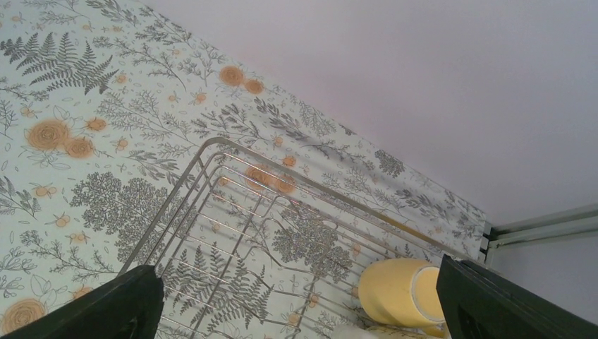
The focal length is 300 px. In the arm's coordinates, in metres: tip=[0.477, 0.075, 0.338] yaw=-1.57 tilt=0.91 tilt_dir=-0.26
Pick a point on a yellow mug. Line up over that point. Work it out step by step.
Yellow mug: pixel (399, 300)
Where the gripper would land: (230, 301)
Gap right in the image ≈ 0.166 m
Gap up in the image ≈ 0.000 m
Image right, in the arm's axes = (cos(yaw), sin(yaw)) = (cos(-1.57), sin(-1.57)) = (0.001, -1.000)
Image up, in the arm's axes = (-sin(yaw), cos(yaw)) = (1.000, 0.001)
Move = gap right × image right + gap up × image up = 0.166 × (0.001, -1.000) + 0.000 × (1.000, 0.001) = (0.000, -0.166) m
Target = tip + move = (0.477, 0.075) + (0.000, -0.166) = (0.477, -0.091) m
Length of the move = √(0.000² + (-0.166)²) = 0.166 m
Lined up to begin with (within 0.02 m)? 0.166 ≥ 0.02, so no
